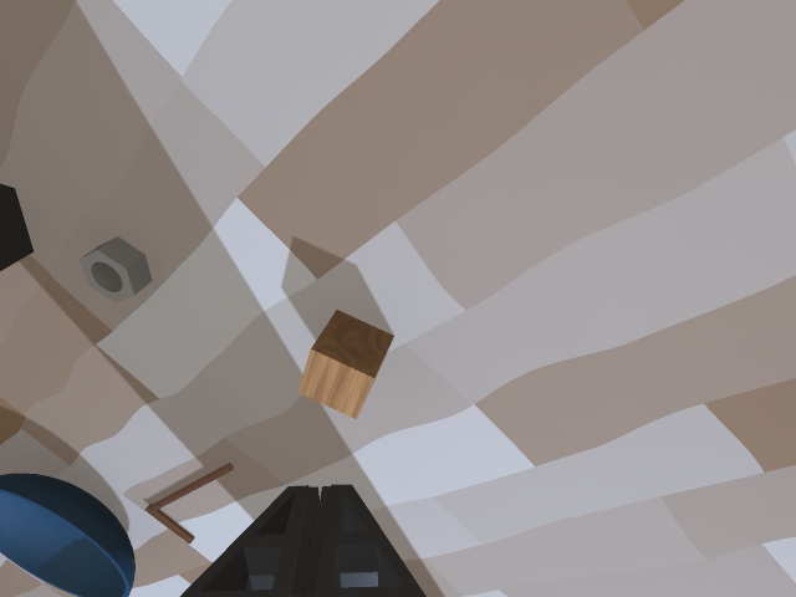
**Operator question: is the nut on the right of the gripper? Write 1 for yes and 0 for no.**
0

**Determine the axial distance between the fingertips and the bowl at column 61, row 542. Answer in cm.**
Depth-wise, along the approach, the bowl lies in front of the fingers by 16.1 cm.

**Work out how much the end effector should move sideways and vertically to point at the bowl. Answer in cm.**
Lining the jaws up with the bowl requires a translation of 19.8 cm left and 20.6 cm down.

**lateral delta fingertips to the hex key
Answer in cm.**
The sideways correction needed to align the end effector with the hex key is 9.4 cm left.

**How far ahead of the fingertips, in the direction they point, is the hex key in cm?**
In the gripper's forward direction, the gap from the tips to the hex key measures 12.2 cm.

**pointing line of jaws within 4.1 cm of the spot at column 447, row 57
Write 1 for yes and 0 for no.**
0

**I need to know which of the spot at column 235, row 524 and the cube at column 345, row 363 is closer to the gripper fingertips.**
Of the spot at column 235, row 524 and the cube at column 345, row 363, the fingers are closer to the cube at column 345, row 363.

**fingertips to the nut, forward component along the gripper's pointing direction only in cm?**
Measured along the approach axis, the fingertips are short of the nut by 9.1 cm.

